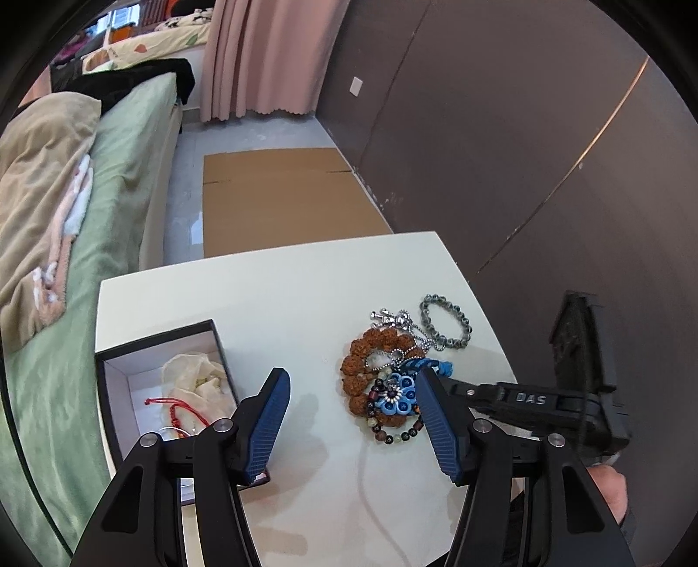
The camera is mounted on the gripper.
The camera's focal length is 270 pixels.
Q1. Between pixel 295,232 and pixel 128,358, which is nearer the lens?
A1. Pixel 128,358.

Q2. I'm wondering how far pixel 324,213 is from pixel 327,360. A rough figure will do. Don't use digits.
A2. Eighty-two centimetres.

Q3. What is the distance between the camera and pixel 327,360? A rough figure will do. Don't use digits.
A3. Twenty-four centimetres.

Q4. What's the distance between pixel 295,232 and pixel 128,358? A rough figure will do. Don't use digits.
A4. Seventy-eight centimetres.

